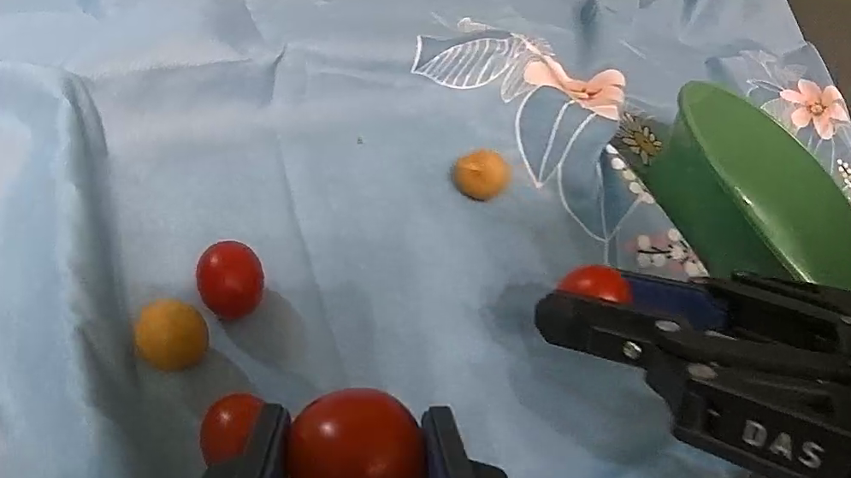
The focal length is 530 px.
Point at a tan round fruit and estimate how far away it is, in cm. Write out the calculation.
Location: (171, 333)
Edges: (171, 298), (171, 372)
Size in the image = 372 - 298 = 74 px
True size ≈ 2.5 cm
Depth = focal length · true size / size in the image = 530 · 2.5 / 74 = 17.9 cm
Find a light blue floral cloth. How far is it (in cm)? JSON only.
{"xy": [208, 91], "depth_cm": 24.0}
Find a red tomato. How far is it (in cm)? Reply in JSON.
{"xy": [356, 458], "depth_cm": 10.1}
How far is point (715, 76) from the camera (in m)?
0.553
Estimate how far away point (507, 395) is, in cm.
20.4
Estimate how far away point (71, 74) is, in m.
0.204
